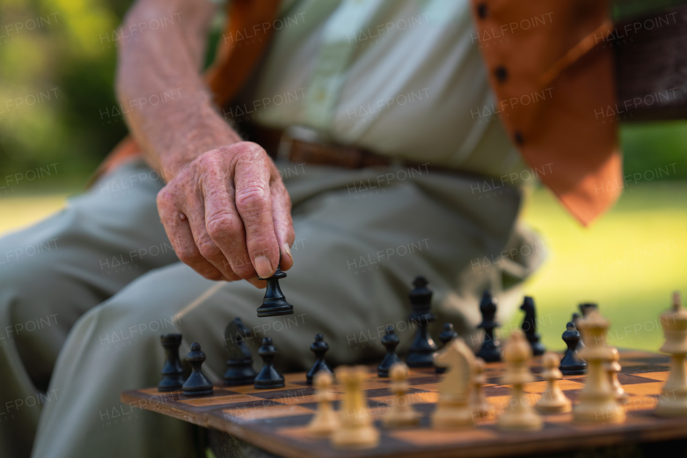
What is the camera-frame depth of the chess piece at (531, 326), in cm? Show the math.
Opposite edges: (525, 296), (539, 355)
Real size across the line of sight ≈ 5.1 cm
Size in the image = √((539 − 525)² + (355 − 296)²) = 61 px
Focal length ≈ 3530 px
Depth = focal length × real size / size in the image = 3530 × 5.1 / 61 = 295.1 cm
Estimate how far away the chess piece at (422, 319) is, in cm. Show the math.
Opposite edges: (423, 276), (419, 367)
Real size across the line of sight ≈ 7.6 cm
Size in the image = √((423 − 419)² + (367 − 276)²) = 91 px
Depth = focal length × real size / size in the image = 3530 × 7.6 / 91 = 294.8 cm
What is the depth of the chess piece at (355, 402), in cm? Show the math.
Opposite edges: (355, 366), (355, 447)
Real size across the line of sight ≈ 6.0 cm
Size in the image = 447 − 366 = 81 px
Depth = focal length × real size / size in the image = 3530 × 6.0 / 81 = 261.5 cm
